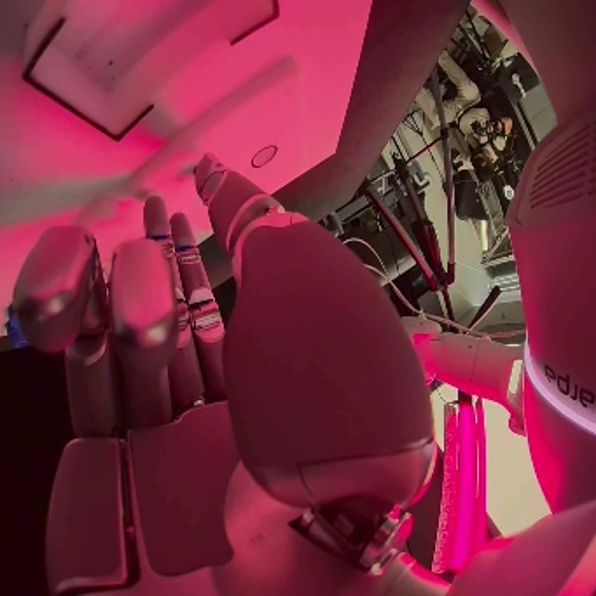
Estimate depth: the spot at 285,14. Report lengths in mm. 68 mm
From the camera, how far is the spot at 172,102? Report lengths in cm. 7.4 cm
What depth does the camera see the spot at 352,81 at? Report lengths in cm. 14.3 cm
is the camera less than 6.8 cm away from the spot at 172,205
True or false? false
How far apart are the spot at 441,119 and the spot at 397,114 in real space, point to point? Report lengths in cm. 48.1 cm
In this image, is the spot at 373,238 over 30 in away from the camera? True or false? true
